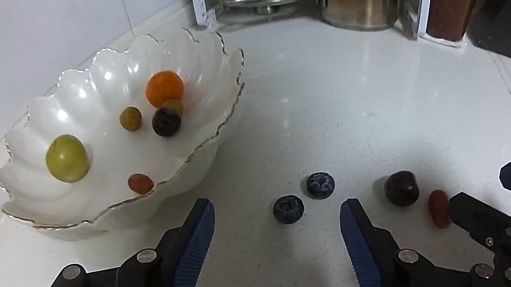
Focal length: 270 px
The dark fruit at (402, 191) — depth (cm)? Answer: I'd estimate 18.4 cm.
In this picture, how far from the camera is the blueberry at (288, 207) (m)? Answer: I'd say 0.192 m.
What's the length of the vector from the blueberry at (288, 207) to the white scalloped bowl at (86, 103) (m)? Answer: That's roughly 0.292 m.
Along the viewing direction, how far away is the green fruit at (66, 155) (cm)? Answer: I'd say 20.5 cm.
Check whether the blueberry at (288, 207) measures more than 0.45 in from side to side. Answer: Yes.
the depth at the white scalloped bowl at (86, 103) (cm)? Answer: 29.2 cm.
